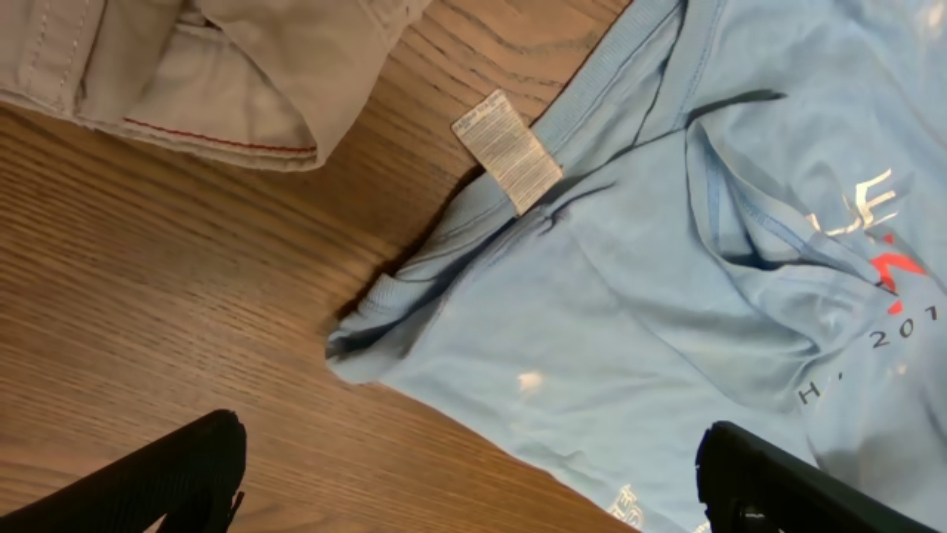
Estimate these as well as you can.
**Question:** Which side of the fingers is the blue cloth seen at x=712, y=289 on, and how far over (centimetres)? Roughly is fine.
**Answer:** Right: 13 cm

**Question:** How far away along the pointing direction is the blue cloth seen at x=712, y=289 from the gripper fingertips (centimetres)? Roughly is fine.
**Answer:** 15 cm

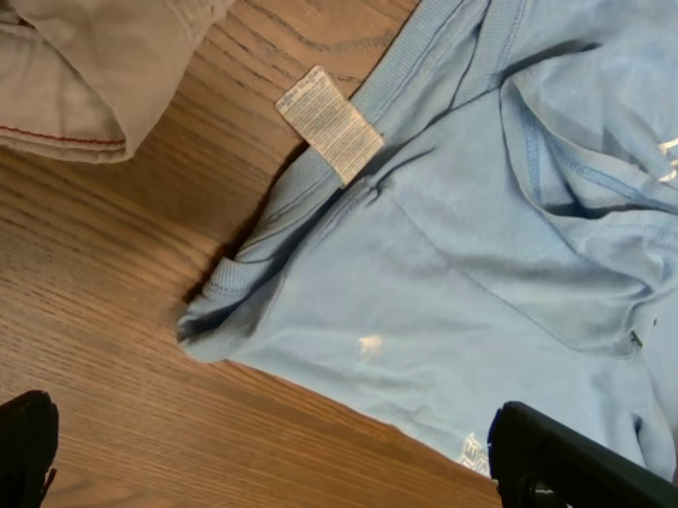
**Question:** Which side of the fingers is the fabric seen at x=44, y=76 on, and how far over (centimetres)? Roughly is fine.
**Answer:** Left: 7 cm

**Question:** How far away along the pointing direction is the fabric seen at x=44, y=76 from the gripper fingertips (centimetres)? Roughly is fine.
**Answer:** 7 cm

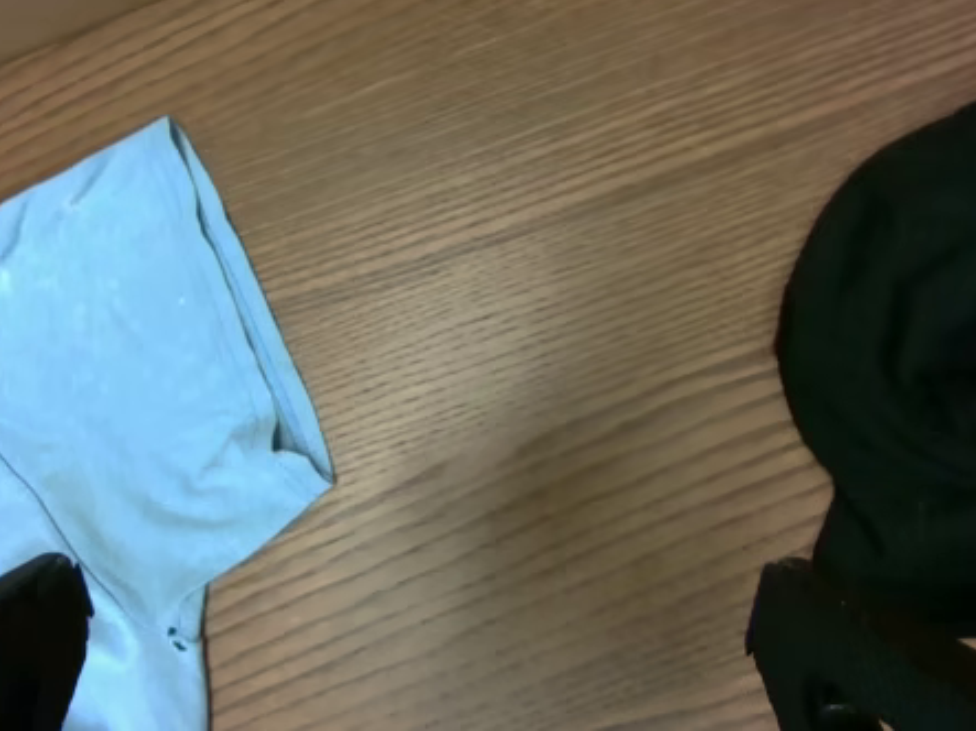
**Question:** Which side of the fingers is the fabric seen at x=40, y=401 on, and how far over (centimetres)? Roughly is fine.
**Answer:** Left: 18 cm

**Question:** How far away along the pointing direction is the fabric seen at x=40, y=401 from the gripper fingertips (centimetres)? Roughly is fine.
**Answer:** 21 cm

